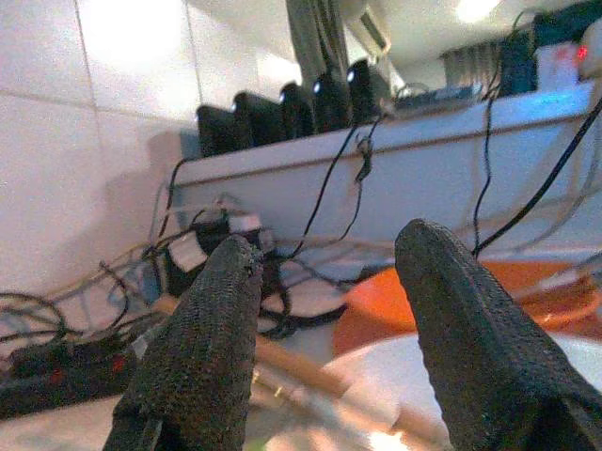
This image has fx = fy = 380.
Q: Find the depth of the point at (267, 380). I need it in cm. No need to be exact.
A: about 17 cm
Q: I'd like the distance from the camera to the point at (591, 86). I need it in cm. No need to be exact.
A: about 44 cm
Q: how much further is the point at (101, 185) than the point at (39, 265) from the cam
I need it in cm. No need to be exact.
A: about 10 cm
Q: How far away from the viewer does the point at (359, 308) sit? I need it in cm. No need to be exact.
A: about 31 cm
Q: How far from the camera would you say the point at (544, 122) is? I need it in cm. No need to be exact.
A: about 47 cm
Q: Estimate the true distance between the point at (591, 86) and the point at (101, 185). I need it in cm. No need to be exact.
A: about 69 cm
